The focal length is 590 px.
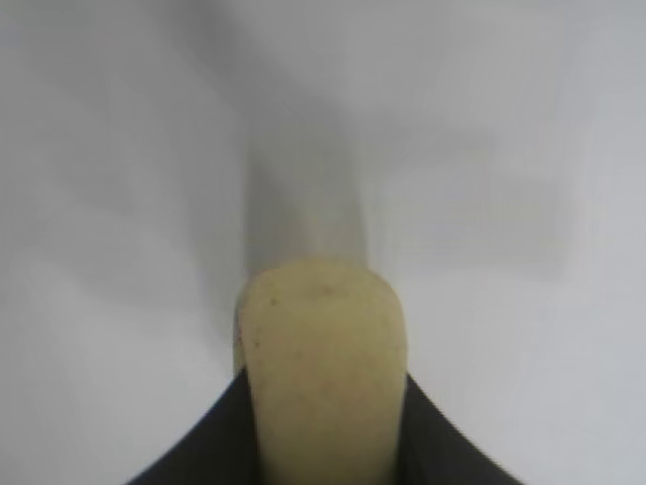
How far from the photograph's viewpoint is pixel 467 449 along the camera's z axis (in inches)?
3.27

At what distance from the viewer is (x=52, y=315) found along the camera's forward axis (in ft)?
0.525

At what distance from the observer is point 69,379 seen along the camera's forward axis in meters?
0.167

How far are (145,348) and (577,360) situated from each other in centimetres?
11.0

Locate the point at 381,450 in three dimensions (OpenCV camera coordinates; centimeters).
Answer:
(0.8, 3.0, 8.7)

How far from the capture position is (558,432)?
15.2 centimetres

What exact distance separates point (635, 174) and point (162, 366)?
0.124m

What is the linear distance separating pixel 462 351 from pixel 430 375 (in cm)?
1.0

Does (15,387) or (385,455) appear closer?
(385,455)

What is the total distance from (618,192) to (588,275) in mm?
20

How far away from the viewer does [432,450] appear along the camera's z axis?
0.082 meters

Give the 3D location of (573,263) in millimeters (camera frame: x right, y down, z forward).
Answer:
(57, 5, 135)

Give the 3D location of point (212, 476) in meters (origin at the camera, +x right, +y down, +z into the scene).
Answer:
(-0.014, 0.029, 0.074)

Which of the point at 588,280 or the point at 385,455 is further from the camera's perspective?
the point at 588,280

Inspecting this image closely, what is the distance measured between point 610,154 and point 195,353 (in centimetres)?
11.0

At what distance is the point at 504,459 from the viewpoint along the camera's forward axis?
6.16 inches

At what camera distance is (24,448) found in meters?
0.176

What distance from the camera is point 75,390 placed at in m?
0.168

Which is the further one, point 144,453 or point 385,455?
point 144,453

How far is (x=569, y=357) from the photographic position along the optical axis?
0.476ft

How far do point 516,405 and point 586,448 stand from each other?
21 mm
